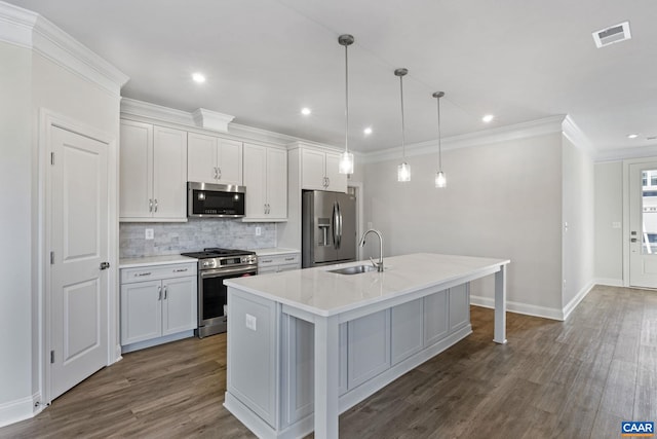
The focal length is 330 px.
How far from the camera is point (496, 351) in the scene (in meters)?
3.32

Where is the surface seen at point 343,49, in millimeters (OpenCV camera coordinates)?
(113, -1285, 2529)

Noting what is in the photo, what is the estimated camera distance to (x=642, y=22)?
7.10 ft

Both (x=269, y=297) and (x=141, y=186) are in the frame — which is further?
(x=141, y=186)

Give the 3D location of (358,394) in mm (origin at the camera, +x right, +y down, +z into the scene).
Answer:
(218, 1259, 2406)

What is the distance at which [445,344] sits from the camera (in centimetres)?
335

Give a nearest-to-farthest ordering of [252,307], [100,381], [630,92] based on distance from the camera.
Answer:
1. [252,307]
2. [100,381]
3. [630,92]

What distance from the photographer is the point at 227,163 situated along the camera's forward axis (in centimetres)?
425

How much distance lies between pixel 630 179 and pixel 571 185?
258cm

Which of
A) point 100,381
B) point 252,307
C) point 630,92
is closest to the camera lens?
point 252,307

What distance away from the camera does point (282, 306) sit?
77.1 inches

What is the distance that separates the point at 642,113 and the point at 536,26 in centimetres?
297

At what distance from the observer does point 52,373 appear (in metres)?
2.36

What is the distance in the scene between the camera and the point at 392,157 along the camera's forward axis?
6078 millimetres

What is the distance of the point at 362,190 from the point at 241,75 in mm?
3893

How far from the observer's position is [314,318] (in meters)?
1.73

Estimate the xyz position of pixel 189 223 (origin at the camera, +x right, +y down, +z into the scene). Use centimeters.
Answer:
(-176, 5, 421)

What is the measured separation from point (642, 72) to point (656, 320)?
3.26 m

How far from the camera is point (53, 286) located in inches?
93.1

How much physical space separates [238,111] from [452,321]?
10.9 ft

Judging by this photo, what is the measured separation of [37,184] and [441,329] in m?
3.52

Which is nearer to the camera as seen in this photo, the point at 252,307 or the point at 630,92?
the point at 252,307

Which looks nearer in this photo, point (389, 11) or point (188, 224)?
point (389, 11)
